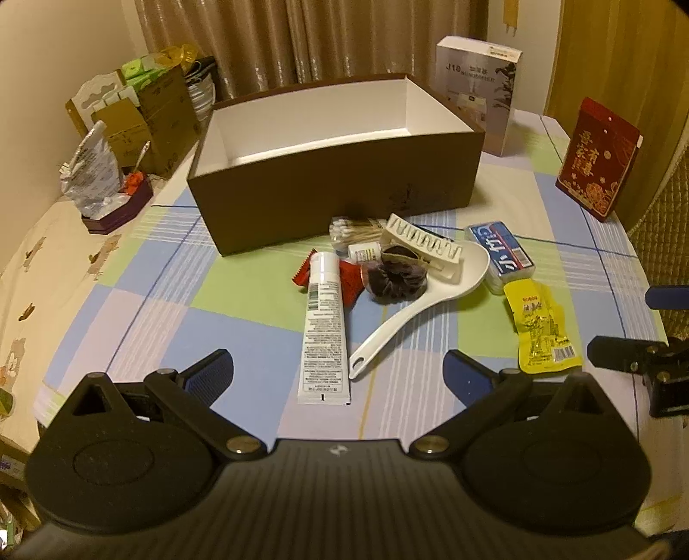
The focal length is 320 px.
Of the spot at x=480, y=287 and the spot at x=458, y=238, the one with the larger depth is the spot at x=458, y=238.
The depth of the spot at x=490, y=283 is 32.0 cm.
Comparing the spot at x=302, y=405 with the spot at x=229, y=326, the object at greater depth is the spot at x=229, y=326.
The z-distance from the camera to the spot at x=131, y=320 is 33.6 cm.
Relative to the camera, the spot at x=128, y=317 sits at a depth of 33.9 cm.
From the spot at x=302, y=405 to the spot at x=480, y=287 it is 22.3 cm.
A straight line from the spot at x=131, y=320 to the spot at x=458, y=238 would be 42.1 cm long.
